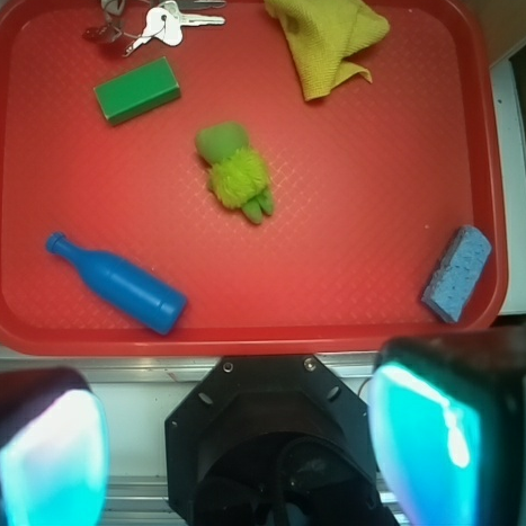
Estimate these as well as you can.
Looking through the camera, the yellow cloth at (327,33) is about twenty-six centimetres away.
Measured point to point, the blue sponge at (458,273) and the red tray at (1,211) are thirty-five centimetres apart.
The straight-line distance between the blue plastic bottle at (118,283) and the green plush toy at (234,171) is eleven centimetres.
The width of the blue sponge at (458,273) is three centimetres.
